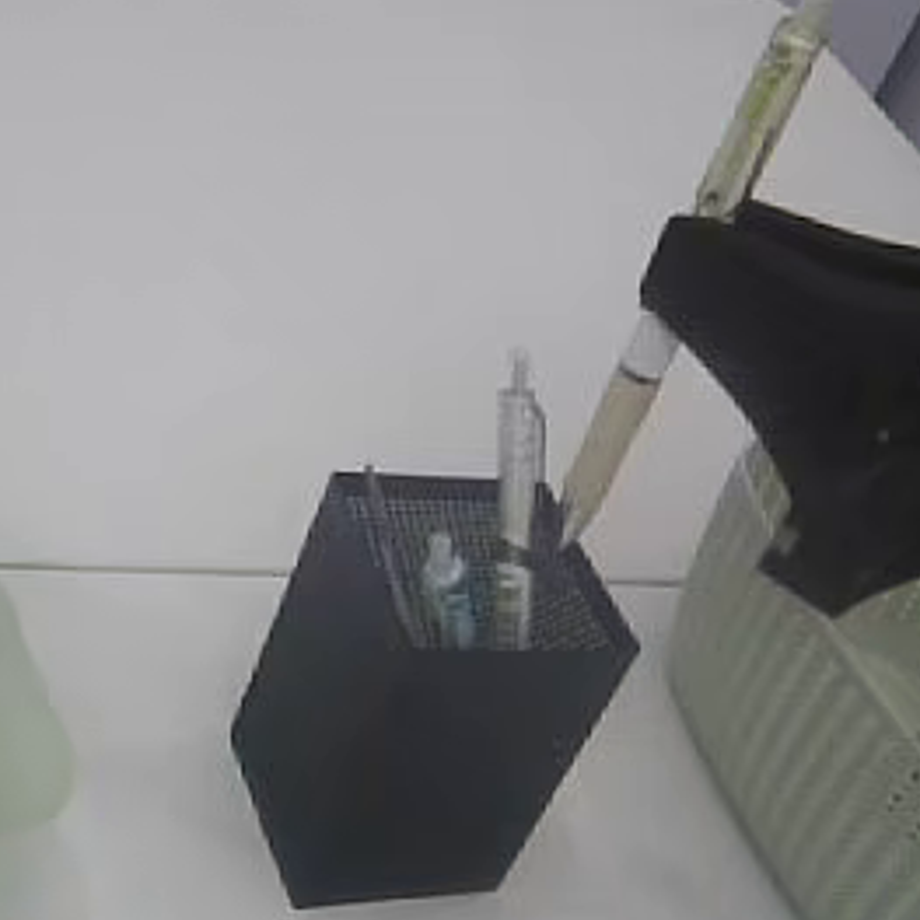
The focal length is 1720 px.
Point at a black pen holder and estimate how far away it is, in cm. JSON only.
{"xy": [404, 760], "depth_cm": 46.4}
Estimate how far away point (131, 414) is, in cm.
64.7
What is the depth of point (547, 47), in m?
1.03
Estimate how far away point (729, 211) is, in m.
0.38
